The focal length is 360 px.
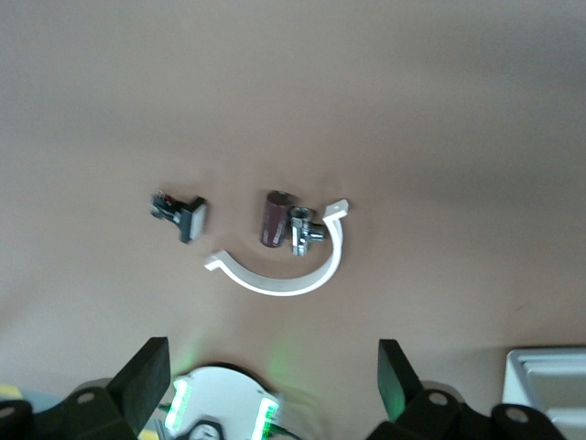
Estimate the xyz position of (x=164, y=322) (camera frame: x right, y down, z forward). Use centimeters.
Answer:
(-20.9, 15.6, 56.1)

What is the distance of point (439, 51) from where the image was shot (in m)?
0.301

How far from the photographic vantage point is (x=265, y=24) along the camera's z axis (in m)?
0.308

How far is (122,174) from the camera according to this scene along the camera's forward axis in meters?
0.417

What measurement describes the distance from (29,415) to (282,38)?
0.311 m

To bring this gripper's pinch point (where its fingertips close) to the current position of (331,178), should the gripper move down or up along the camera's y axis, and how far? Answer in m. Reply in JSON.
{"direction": "up", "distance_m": 0.111}

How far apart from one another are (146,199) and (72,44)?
17.4cm

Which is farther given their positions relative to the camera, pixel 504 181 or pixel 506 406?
pixel 504 181

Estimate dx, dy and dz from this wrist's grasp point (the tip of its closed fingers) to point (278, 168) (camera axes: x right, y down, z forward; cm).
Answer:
(-0.8, -12.2, 21.9)

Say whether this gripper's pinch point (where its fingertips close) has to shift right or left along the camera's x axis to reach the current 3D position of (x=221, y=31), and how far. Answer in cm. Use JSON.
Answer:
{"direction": "left", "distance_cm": 5.7}

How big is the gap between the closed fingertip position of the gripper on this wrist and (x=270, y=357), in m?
0.438

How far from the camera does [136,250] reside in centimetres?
48.3

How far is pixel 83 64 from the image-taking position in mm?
351

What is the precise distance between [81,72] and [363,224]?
0.336 meters

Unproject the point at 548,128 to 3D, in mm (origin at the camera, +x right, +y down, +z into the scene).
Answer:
(231, -87, 323)

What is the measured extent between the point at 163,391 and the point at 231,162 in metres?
0.279

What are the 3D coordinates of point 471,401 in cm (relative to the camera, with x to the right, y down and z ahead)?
(28.2, 28.7, 56.7)

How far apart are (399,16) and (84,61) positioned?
0.988 ft

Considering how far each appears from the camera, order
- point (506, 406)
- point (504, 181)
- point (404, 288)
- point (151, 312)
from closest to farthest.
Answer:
point (506, 406), point (504, 181), point (404, 288), point (151, 312)

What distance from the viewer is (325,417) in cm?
65.2

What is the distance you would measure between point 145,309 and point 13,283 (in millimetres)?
219

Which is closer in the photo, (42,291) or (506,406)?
(506,406)

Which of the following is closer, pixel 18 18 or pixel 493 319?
pixel 18 18

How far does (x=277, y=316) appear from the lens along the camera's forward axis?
1.696 ft

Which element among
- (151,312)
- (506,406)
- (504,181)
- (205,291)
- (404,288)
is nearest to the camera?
(506,406)

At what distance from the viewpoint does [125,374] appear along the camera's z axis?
0.120m

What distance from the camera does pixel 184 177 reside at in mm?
407
